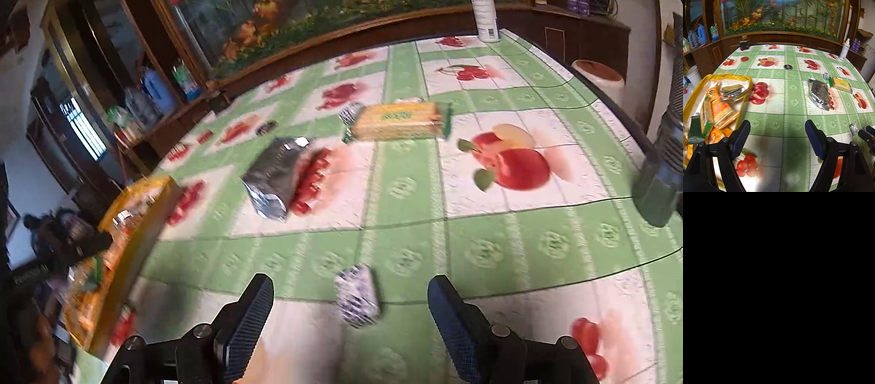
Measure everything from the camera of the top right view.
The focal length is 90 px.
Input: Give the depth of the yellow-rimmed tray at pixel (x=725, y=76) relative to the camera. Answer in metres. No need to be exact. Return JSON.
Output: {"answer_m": 0.25}
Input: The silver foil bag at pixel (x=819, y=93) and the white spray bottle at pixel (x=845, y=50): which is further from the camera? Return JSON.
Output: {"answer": "white spray bottle"}
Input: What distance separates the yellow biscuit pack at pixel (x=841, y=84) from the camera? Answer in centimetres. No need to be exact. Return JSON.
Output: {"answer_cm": 28}
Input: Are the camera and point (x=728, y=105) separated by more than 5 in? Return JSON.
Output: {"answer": true}
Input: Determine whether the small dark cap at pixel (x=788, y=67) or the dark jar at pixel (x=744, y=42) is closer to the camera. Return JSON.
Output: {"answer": "small dark cap"}
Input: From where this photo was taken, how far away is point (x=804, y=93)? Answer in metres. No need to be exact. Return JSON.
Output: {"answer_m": 0.27}
